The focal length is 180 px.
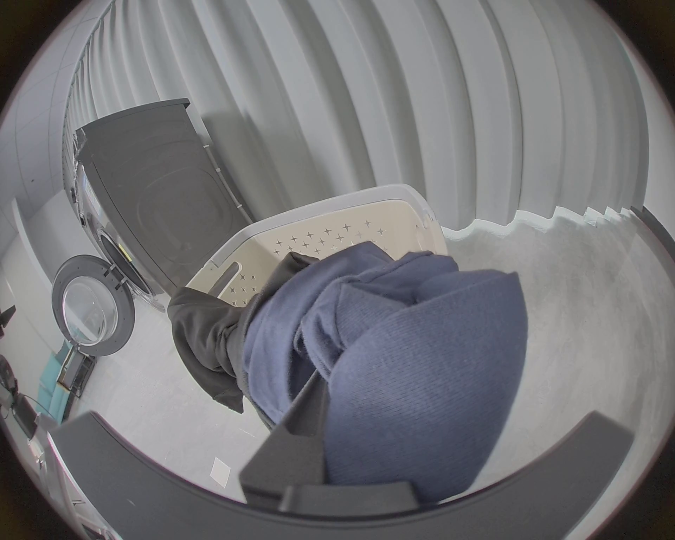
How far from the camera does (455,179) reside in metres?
0.514

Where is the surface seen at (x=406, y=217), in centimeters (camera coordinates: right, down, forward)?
(10.3, -7.9, 25.6)

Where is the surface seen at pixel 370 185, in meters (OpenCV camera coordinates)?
(0.125, -0.318, 0.641)

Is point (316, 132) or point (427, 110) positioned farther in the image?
point (316, 132)

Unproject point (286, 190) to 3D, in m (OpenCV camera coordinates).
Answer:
(-0.198, -0.311, 0.667)

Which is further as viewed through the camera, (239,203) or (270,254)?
(239,203)

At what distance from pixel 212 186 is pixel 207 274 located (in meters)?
0.389

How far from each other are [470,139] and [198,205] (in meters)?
0.893

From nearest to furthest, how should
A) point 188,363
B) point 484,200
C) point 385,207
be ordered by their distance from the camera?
point 188,363 → point 385,207 → point 484,200

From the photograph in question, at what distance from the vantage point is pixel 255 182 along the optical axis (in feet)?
2.236

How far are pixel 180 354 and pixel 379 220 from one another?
355 millimetres

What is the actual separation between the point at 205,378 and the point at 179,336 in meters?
0.066

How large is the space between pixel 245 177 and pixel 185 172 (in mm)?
273

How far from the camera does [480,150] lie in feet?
1.506

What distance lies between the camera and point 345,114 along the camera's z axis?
48.0 cm

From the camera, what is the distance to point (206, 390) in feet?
0.627

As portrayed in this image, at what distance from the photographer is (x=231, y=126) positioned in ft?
1.793

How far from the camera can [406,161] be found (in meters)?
0.527

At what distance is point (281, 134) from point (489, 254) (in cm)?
85.9

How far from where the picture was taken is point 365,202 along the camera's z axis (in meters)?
0.289

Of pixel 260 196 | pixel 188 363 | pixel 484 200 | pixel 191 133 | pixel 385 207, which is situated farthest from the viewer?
pixel 260 196

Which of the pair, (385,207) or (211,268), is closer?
(385,207)

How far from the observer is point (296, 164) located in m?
0.628
